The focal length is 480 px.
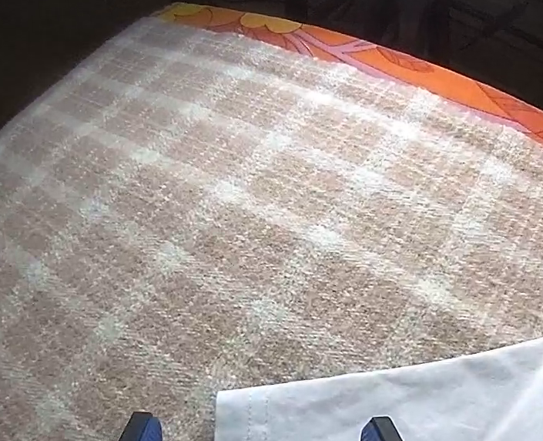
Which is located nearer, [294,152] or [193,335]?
[193,335]

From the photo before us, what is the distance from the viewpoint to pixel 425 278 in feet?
0.569

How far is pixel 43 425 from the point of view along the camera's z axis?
0.151 m

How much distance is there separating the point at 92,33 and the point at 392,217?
860mm

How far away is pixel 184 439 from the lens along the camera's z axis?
0.145 m

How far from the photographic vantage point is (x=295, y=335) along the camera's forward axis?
0.165m

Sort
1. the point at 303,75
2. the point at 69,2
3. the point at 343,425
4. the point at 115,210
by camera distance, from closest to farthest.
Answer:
the point at 343,425
the point at 115,210
the point at 303,75
the point at 69,2

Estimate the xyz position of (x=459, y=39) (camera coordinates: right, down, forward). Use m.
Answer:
(0.329, -0.327, 0.747)

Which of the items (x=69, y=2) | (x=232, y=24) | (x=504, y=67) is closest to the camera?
(x=232, y=24)

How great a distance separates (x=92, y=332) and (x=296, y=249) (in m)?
0.087

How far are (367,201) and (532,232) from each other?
7.5 cm

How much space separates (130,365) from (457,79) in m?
0.222

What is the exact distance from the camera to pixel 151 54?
0.281 meters

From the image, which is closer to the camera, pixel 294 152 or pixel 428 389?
pixel 428 389

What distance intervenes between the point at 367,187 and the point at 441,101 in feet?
0.241

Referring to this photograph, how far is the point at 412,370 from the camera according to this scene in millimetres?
153

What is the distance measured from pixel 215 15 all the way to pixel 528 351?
0.916 feet

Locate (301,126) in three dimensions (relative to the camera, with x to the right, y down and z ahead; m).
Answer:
(0.015, -0.045, 0.226)

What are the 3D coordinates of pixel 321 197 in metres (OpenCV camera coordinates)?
(0.021, -0.010, 0.200)

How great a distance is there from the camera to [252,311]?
6.76 inches

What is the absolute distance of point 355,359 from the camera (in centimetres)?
15.8

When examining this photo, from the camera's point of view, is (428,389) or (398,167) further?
(398,167)

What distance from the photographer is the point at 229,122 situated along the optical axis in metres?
0.233
